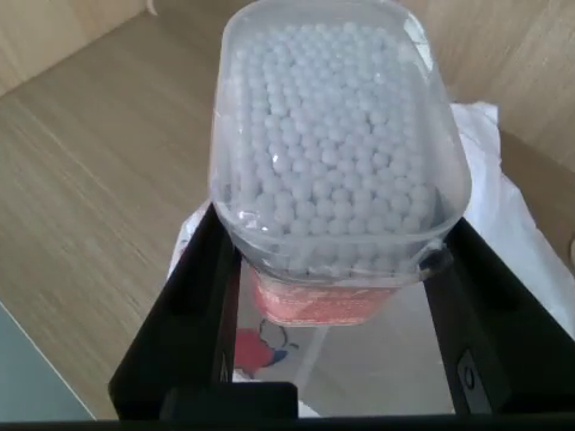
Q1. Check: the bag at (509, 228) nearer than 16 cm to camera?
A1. no

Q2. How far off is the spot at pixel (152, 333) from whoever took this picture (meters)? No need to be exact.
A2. about 0.07 m

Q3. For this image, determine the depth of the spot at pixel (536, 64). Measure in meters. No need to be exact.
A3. about 0.37 m

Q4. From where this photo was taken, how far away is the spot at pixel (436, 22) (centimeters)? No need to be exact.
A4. about 40 cm

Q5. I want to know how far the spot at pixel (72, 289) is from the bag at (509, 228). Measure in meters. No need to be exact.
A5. about 0.37 m

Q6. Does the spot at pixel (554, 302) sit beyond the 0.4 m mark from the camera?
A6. no

